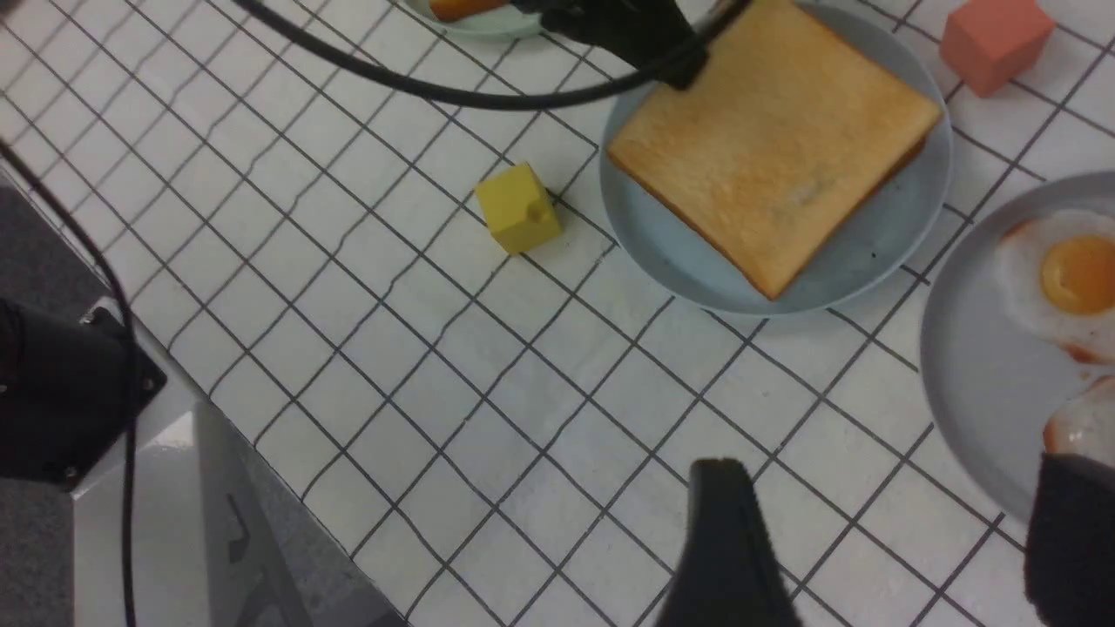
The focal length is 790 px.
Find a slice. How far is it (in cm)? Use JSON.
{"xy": [760, 151], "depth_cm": 40.7}
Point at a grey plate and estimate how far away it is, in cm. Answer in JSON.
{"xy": [868, 246], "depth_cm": 42.3}
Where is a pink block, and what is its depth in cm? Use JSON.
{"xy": [996, 29], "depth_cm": 40.2}
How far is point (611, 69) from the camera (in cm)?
49.4
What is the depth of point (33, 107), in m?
0.619
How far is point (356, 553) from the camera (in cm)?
45.5
